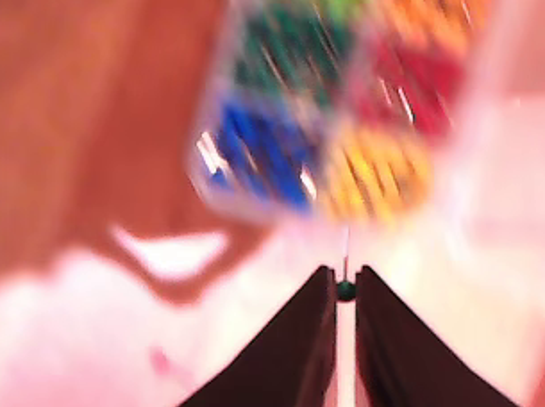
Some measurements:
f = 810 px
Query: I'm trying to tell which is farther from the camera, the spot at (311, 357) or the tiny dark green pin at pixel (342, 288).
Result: the tiny dark green pin at pixel (342, 288)
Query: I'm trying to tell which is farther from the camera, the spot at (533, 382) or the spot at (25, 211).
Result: the spot at (533, 382)
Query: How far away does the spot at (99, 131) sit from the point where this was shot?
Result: ~20.0 cm
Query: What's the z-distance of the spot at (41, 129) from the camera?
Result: ~19.8 cm
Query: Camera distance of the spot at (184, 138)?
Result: ~20.3 cm
